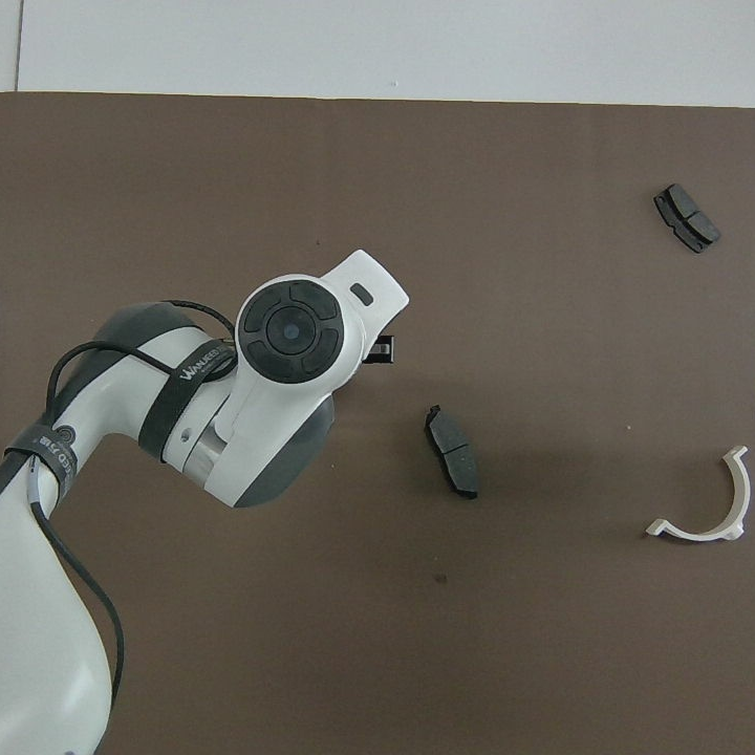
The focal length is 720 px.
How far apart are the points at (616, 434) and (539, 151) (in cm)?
37.3
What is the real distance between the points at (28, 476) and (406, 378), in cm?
52.4
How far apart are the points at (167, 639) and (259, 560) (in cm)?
13.9
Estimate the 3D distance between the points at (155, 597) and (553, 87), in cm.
81.6
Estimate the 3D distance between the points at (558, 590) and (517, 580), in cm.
5.1
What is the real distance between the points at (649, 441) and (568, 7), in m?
0.586
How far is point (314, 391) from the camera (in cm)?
48.4
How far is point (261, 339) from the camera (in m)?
0.479
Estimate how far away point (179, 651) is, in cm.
83.6
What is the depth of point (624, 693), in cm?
83.2
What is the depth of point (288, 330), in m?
0.479
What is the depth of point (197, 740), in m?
0.823
